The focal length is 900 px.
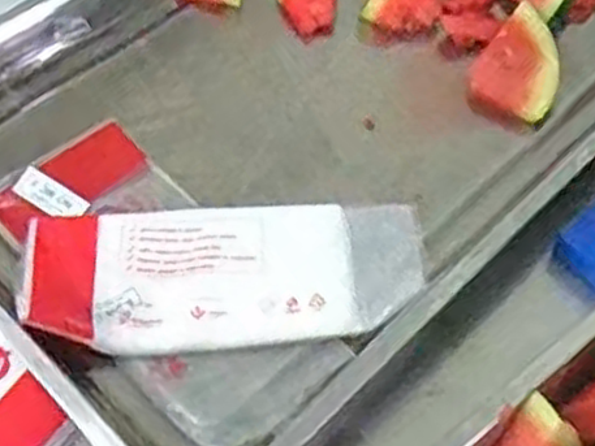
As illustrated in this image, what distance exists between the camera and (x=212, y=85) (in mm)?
693

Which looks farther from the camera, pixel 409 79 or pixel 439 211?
pixel 409 79

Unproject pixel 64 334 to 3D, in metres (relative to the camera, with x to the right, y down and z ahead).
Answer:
(-0.140, 0.067, 0.546)

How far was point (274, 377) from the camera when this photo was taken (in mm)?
546

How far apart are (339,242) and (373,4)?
22.8 cm

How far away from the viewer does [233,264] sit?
0.589m

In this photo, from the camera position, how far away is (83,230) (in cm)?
61.0

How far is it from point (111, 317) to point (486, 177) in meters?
0.276

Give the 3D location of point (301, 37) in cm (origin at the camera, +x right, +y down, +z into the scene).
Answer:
(0.3, -15.1, 72.1)

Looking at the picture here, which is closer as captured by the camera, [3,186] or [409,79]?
[3,186]

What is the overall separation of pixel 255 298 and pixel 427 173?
16.3 cm

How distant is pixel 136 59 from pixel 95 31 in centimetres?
4.1

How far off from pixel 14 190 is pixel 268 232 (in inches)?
7.04

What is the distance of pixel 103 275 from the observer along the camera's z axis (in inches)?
22.91

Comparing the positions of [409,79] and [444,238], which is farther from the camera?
[409,79]

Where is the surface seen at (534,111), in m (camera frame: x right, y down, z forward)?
(0.176, -0.083, 0.663)

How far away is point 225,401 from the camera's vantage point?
1.767 feet

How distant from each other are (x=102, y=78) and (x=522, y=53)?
0.323m

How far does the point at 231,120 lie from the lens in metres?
0.672

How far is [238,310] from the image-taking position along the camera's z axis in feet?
1.871

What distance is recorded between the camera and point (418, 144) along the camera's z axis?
661 millimetres
